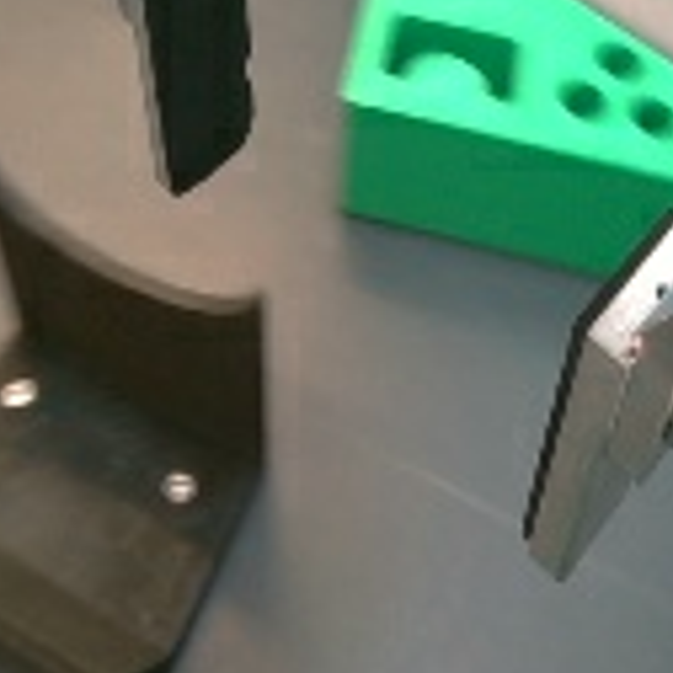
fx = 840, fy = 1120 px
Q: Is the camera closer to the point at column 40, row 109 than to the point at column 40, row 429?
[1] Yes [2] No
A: [2]
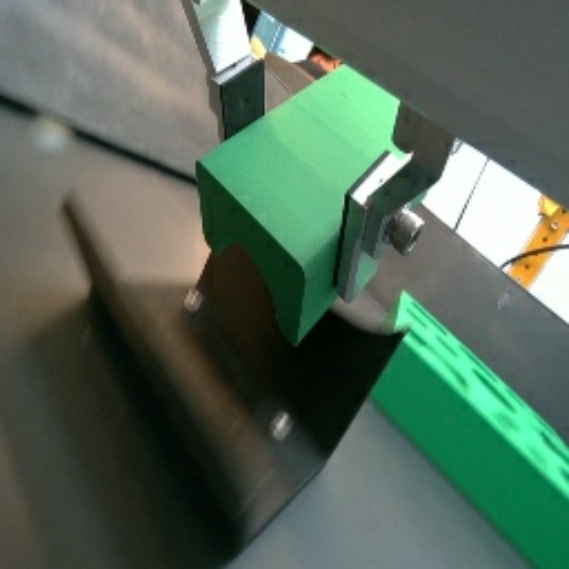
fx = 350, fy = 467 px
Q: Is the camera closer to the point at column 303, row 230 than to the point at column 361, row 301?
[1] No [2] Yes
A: [2]
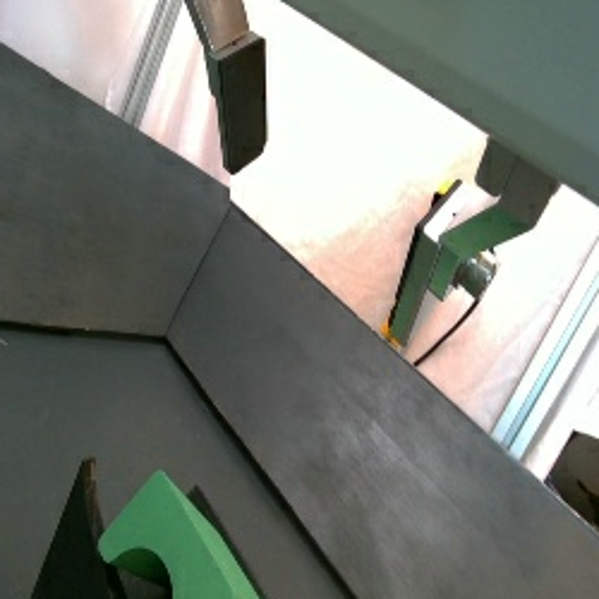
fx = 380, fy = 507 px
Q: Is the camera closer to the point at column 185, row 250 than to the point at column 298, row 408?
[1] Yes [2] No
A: [2]
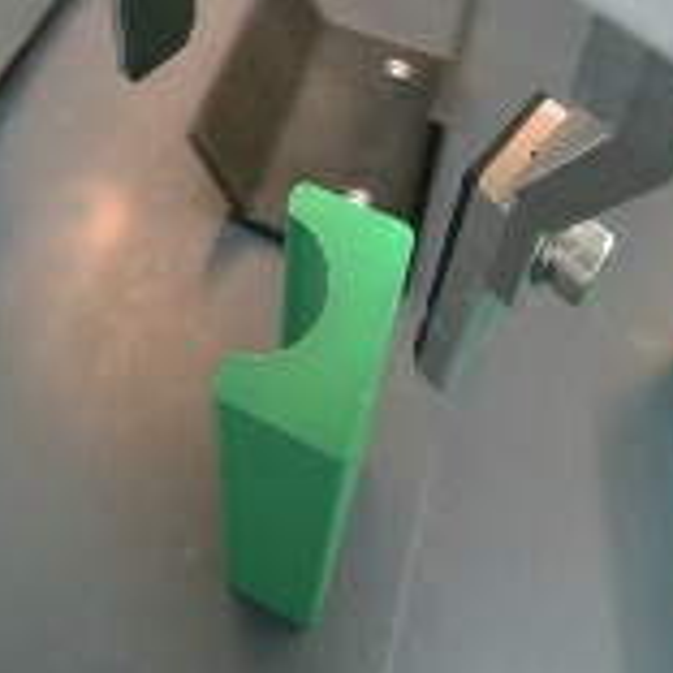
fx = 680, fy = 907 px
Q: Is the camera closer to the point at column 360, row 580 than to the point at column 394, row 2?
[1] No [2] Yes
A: [2]
